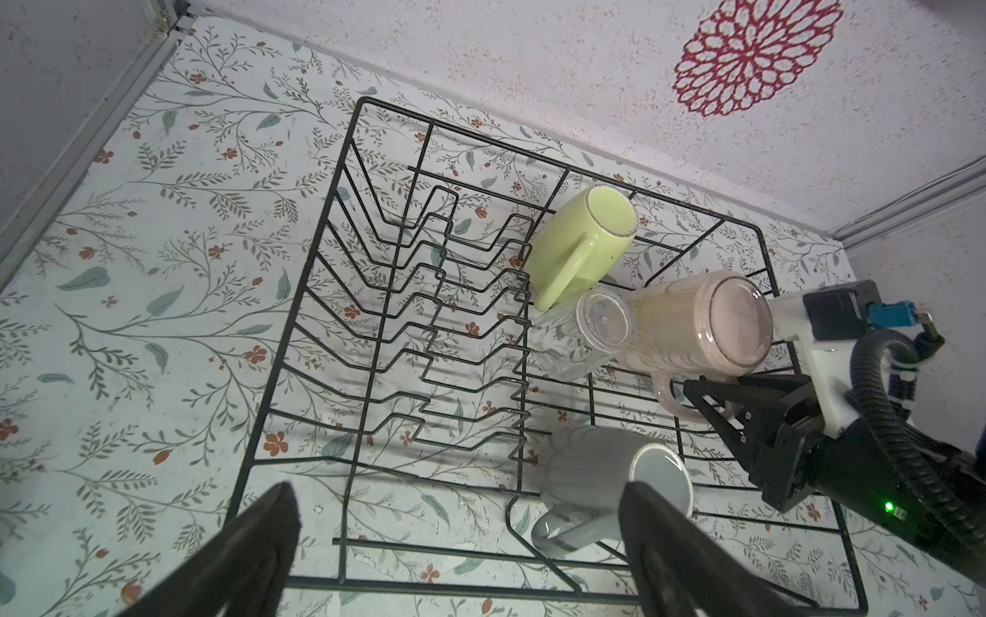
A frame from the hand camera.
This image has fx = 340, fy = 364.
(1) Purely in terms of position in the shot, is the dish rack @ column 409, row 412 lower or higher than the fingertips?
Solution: higher
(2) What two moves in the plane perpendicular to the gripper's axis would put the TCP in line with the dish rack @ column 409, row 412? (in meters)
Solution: left 0.056 meters, down 0.141 meters
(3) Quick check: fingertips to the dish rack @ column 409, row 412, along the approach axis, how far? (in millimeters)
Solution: 184 millimeters
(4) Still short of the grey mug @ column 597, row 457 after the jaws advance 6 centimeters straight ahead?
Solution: yes
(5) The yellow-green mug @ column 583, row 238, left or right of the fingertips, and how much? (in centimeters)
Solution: right 10.3 centimeters
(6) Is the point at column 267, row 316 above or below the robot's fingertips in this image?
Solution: above
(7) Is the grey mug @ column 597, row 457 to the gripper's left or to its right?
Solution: right
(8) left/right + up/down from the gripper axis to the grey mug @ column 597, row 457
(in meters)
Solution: right 0.096 meters, down 0.123 meters
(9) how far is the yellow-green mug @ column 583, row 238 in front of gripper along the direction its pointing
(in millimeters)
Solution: 239 millimeters
